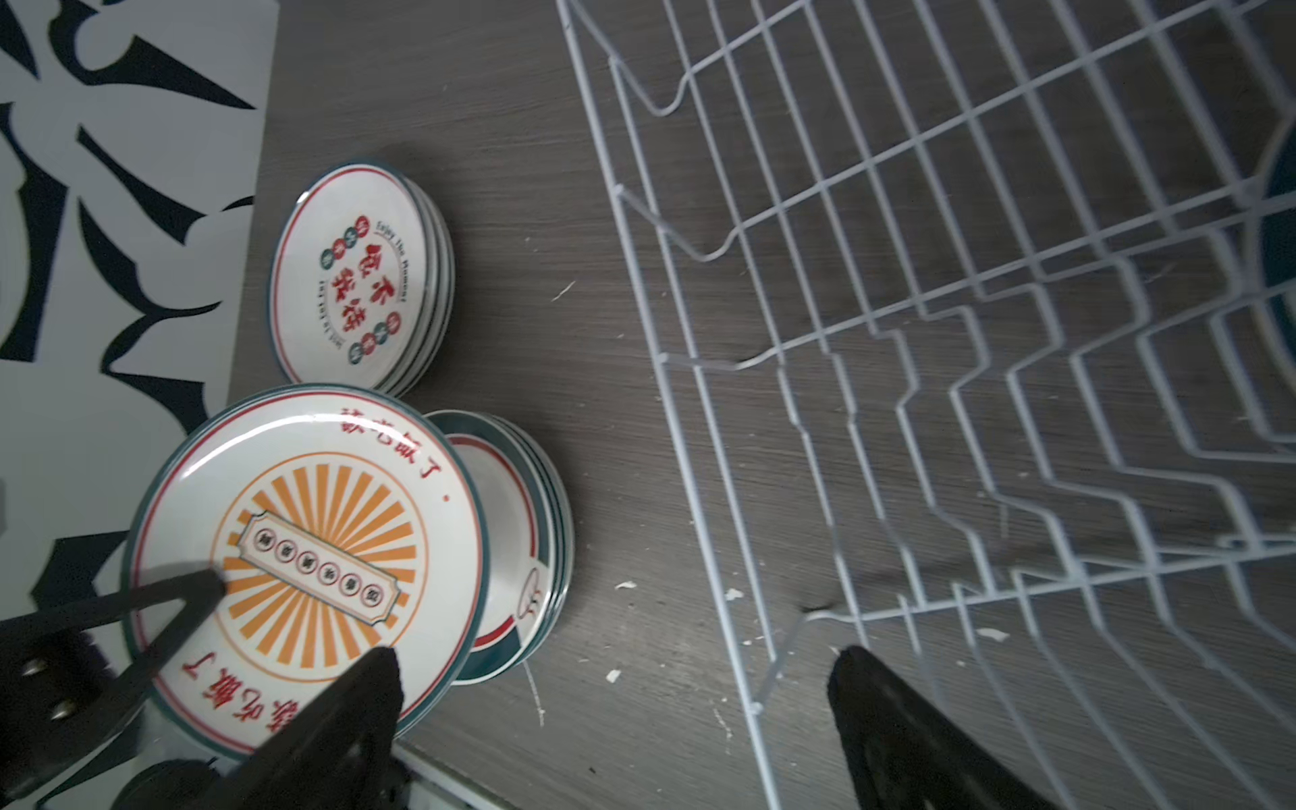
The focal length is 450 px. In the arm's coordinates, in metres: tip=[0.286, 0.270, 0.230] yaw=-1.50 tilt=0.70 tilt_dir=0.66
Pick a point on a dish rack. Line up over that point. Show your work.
Dish rack: pixel (942, 206)
Where the gripper would land: (768, 527)
Error right in the picture ≈ 0.102 m
Error up in the picture ≈ 0.175 m
Picture right, in the arm's axes = (cos(yaw), sin(yaw)) = (cos(-1.50), sin(-1.50)) = (0.071, -0.997)
Picture up, in the arm's axes = (-sin(yaw), cos(yaw)) = (0.997, 0.071)
Move = error right × picture right + error up × picture up = 0.102 × (0.071, -0.997) + 0.175 × (0.997, 0.071) = (0.182, -0.089) m
Target = tip + move = (0.286, 0.270) + (0.182, -0.089) = (0.468, 0.181) m
Distance to move = √(0.182² + (-0.089)²) = 0.203 m
Lined up before the move (within 0.02 m)? 0.203 ≥ 0.02, so no
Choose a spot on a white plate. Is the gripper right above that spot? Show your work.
White plate: pixel (317, 493)
Where the gripper would land: (768, 527)
Error right in the picture ≈ -0.223 m
Error up in the picture ≈ 0.022 m
Picture right, in the arm's axes = (cos(yaw), sin(yaw)) = (cos(-1.50), sin(-1.50)) = (0.071, -0.997)
Picture up, in the arm's axes = (-sin(yaw), cos(yaw)) = (0.997, 0.071)
Move = error right × picture right + error up × picture up = -0.223 × (0.071, -0.997) + 0.022 × (0.997, 0.071) = (0.006, 0.224) m
Target = tip + move = (0.286, 0.270) + (0.006, 0.224) = (0.292, 0.494) m
Distance to move = √(0.006² + 0.224²) = 0.224 m
Lined up (within 0.02 m)? 0.224 ≥ 0.02, so no
